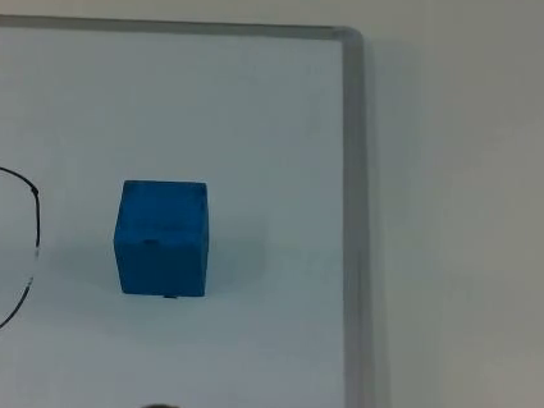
Drag the whiteboard at [17, 125] horizontally toward the nearest side edge of the frame. Which of its sides is at the back, left or right?
Answer:
right
Which side of the image centre has room free of the blue cube at [161, 228], left or right?
Answer:
right
